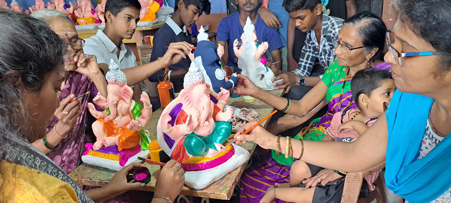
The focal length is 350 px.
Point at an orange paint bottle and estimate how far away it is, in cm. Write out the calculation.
Pixel: (165, 91)
Endpoints: (163, 74), (167, 105)
Apparent size = sqrt((167 - 163)^2 + (105 - 74)^2) = 31 px
Real size ≈ 14.6 cm
Depth = focal length * real size / apparent size = 350 * 14.6 / 31 = 164.8 cm
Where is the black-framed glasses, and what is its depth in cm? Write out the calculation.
Pixel: (404, 54)
Endpoints: (387, 46), (443, 53)
Apparent size = sqrt((443 - 387)^2 + (53 - 46)^2) = 56 px
Real size ≈ 13.3 cm
Depth = focal length * real size / apparent size = 350 * 13.3 / 56 = 83.1 cm
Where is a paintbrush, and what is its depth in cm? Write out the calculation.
Pixel: (252, 127)
Endpoints: (226, 146), (277, 110)
Apparent size = sqrt((277 - 226)^2 + (146 - 110)^2) = 62 px
Real size ≈ 19.5 cm
Depth = focal length * real size / apparent size = 350 * 19.5 / 62 = 110.1 cm
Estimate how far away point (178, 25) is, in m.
2.228
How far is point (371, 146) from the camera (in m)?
0.972
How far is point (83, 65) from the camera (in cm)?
128.7
